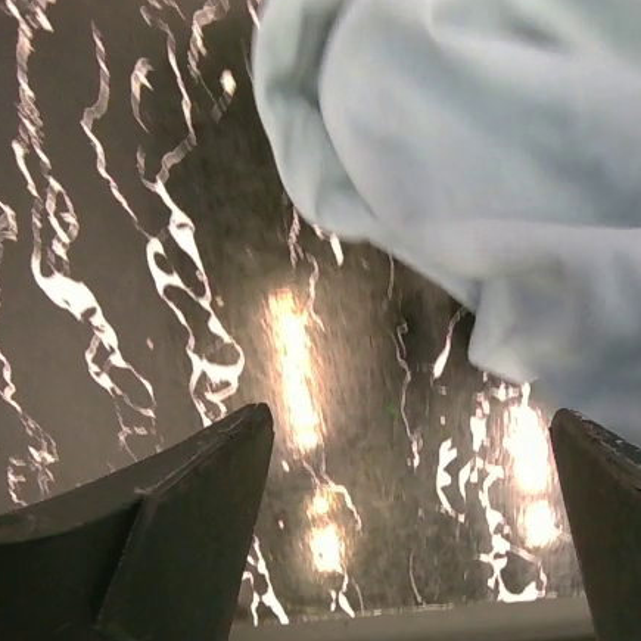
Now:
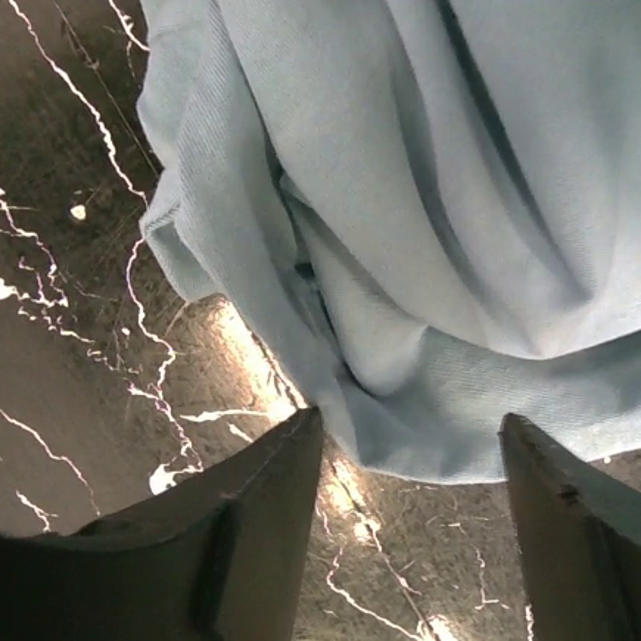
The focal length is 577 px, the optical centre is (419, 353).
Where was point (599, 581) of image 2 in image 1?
on the gripper
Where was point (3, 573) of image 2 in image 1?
on the gripper
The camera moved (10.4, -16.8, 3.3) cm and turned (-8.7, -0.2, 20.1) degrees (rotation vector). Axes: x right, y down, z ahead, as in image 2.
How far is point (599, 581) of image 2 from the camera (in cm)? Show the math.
Match in image 1: it moves with the camera, so can't triangulate
Depth ≈ 7.3 cm
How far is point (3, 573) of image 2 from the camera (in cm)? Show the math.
Match in image 1: it moves with the camera, so can't triangulate
Depth ≈ 4.2 cm
